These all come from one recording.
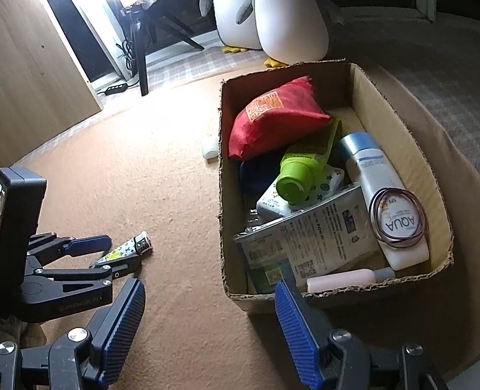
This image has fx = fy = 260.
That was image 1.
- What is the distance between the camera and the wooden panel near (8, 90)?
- Around 398 millimetres.
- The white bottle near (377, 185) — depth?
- About 205 millimetres from the camera.
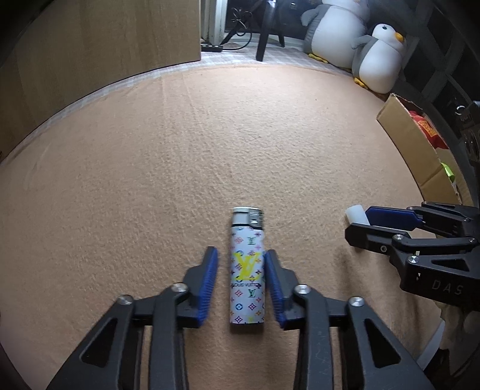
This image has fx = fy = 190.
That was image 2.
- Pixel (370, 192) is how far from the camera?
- The camera is 169 millimetres from pixel (370, 192).
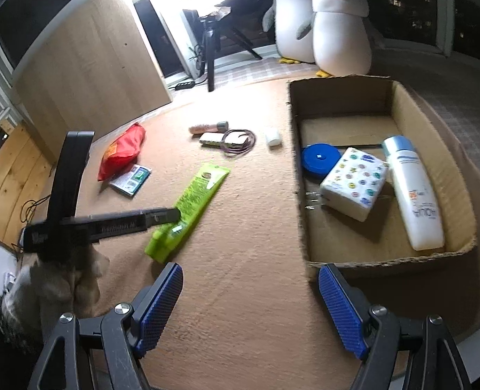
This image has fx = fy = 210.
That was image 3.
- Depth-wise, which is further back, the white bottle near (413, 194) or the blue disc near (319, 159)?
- I think the blue disc.
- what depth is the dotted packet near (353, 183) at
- About 186 millimetres.
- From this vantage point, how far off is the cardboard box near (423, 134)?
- 181 millimetres from the camera.
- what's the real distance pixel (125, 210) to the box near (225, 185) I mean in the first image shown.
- That's roughly 161 millimetres.
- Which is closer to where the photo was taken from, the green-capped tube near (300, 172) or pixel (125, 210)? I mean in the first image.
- Should be the green-capped tube near (300, 172).
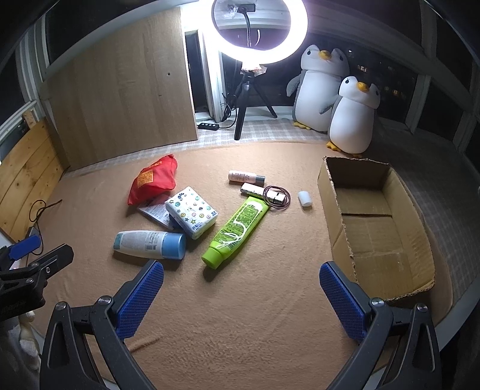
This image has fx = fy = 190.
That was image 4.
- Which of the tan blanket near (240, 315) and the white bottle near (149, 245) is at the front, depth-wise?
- The tan blanket is closer.
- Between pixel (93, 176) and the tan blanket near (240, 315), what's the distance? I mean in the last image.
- Roughly 575 millimetres in a straight line.
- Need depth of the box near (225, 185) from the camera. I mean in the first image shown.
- 213 millimetres.
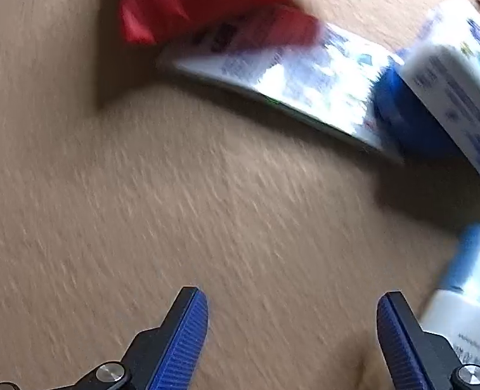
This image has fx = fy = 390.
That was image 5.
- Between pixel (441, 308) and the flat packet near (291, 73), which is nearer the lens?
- Should be pixel (441, 308).
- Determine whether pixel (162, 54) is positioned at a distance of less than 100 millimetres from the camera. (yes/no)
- No
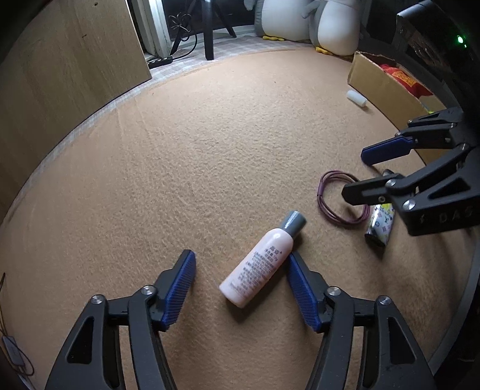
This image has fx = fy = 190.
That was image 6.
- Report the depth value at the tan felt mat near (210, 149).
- The tan felt mat near (210, 149) sits about 169 millimetres away.
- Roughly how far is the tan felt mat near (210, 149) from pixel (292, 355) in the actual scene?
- It comes to 184 millimetres.
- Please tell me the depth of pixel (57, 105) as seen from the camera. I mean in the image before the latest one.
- Around 152 millimetres.
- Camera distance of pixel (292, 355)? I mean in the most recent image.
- Pixel (292, 355) sits about 89 millimetres away.
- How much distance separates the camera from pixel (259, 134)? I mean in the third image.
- Depth: 320 millimetres.
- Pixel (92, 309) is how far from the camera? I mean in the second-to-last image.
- The camera is 125 millimetres from pixel (92, 309).
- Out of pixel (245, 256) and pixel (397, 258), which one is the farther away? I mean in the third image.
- Farther: pixel (245, 256)
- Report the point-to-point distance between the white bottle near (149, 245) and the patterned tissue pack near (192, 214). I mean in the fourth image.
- Looks like 85 millimetres.
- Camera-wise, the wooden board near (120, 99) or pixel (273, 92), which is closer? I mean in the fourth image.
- That's the wooden board near (120, 99).
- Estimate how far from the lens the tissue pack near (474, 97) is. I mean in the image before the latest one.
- Its depth is about 114 millimetres.
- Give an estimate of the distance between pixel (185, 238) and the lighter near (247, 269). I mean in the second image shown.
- Somewhere around 51 millimetres.
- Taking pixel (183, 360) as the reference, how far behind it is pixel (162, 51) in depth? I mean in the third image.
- Depth difference is 341 millimetres.
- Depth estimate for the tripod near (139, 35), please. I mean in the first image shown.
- Approximately 424 millimetres.
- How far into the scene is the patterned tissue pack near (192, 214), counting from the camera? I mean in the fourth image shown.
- Close to 281 millimetres.
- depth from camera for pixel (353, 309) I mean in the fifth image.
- Around 129 millimetres.
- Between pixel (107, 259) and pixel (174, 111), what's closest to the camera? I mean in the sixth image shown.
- pixel (107, 259)
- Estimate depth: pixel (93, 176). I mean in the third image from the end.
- It's 447 millimetres away.
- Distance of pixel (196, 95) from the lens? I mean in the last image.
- Approximately 216 millimetres.
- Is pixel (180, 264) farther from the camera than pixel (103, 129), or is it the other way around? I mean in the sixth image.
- Pixel (103, 129) is further.
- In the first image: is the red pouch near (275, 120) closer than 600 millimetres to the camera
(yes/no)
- Yes
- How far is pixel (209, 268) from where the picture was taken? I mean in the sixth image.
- It's 121 millimetres away.
